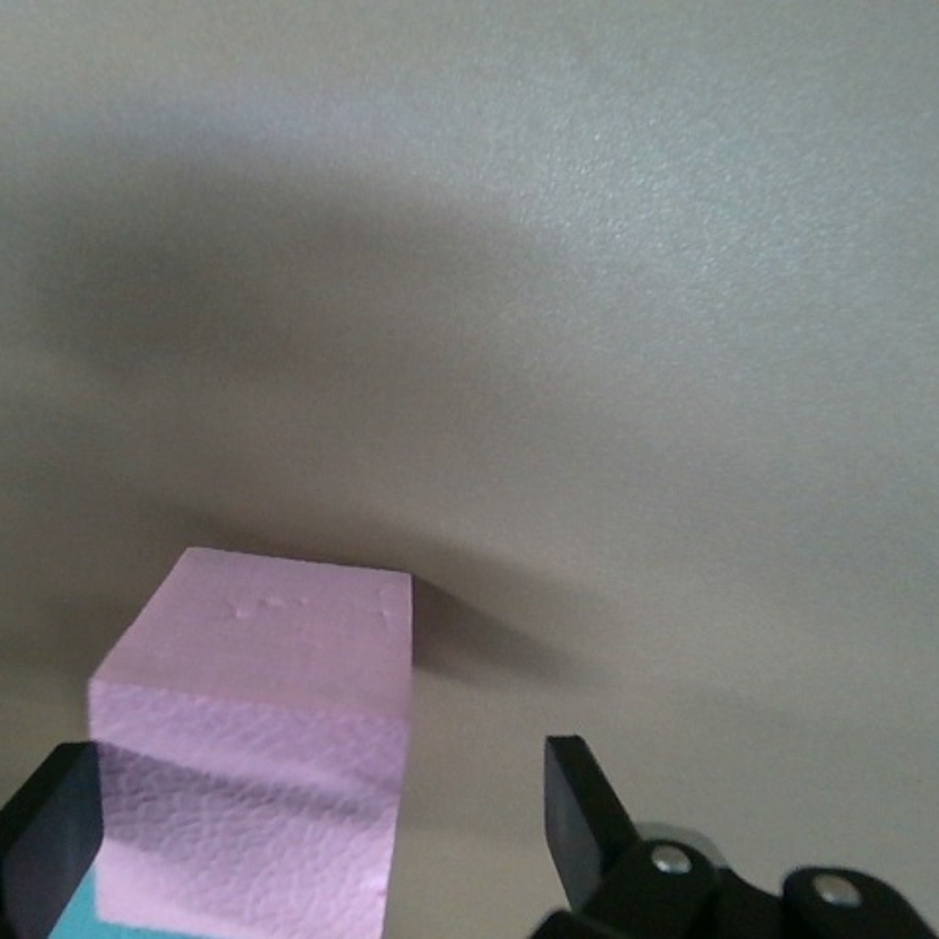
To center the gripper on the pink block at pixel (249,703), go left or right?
left

